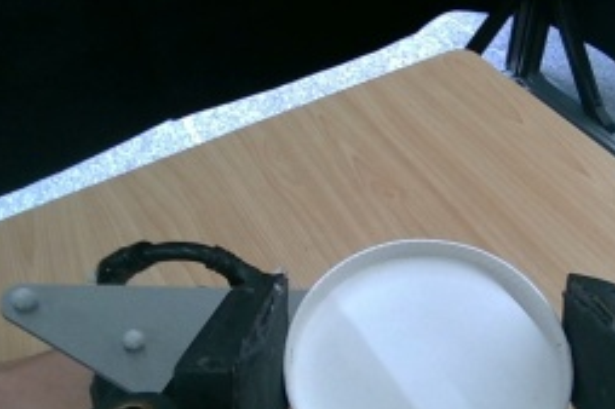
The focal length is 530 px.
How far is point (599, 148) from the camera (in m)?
0.492
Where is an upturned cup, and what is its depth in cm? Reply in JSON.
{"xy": [424, 381], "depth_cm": 8.9}
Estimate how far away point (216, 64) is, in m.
1.264
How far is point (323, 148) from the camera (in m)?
0.513
